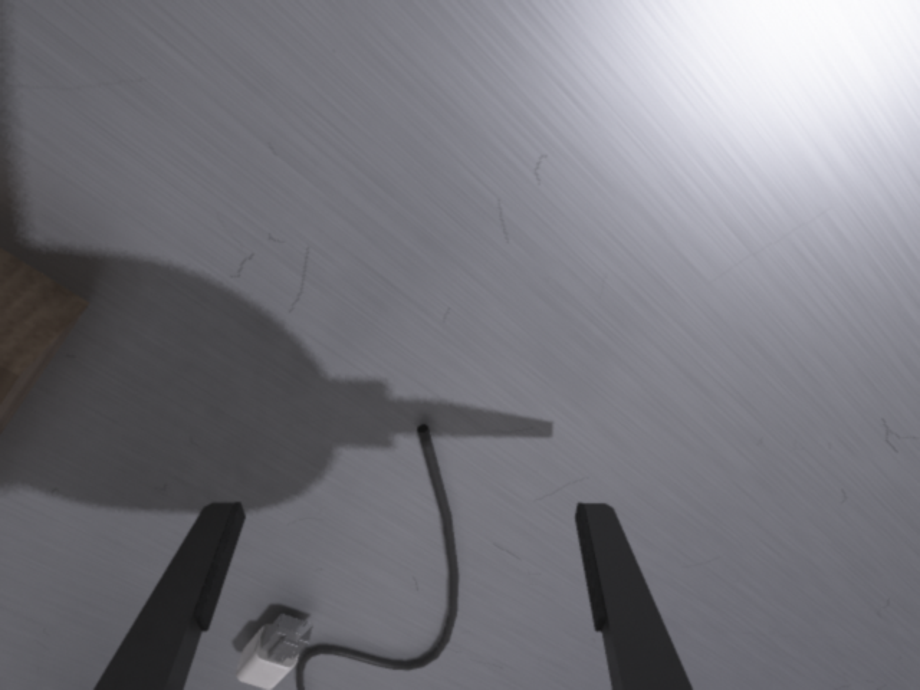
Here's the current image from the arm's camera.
Input: The gripper must shift which way to line up with the plug at pixel [273, 651], left or right?
Output: Left.
Input: How far must the arm move sideways so the gripper is aligned with the surface at [101, 477]?
Output: 3.6 inches left.
Input: Sideways distance, fingertips to the surface at [141, 197]?
Output: 2.0 inches left.
Input: Check whether the surface at [477, 289] sits less than 3 inches away from the jaw tips.
Output: Yep.
Input: Please report the distance between the lens and the plug at pixel [273, 651].
Output: 8.0 inches.
Input: How far past the fingertips, in the pointing direction, is the surface at [141, 197]?
Output: 1.1 inches.
Input: What's the along-axis gap between the gripper tips and the surface at [101, 477]?
Output: 1.2 inches.
